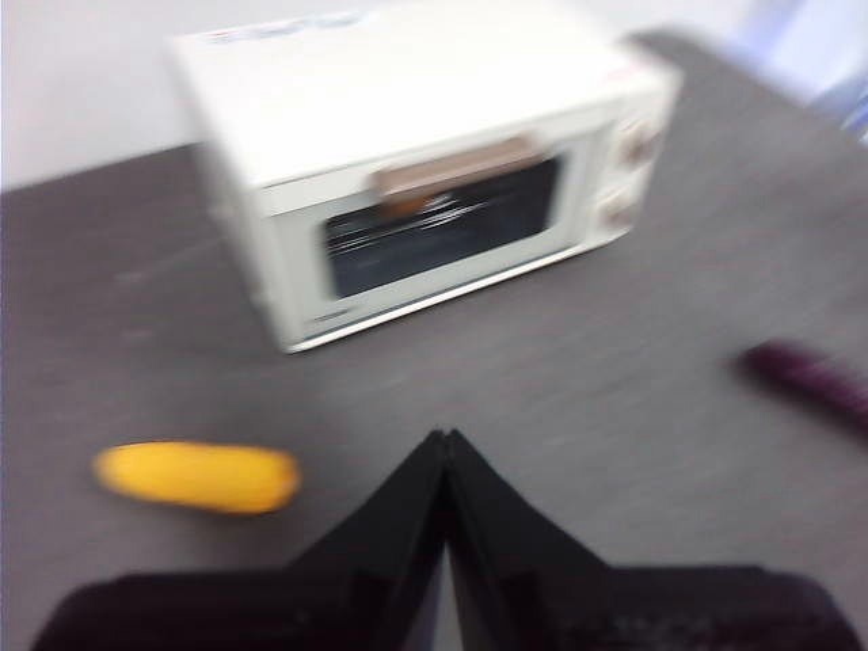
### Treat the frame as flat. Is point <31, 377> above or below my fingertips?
above

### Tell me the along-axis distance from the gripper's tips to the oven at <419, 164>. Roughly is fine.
13 inches

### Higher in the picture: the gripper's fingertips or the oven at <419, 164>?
the oven at <419, 164>

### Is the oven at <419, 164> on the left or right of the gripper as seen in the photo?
left

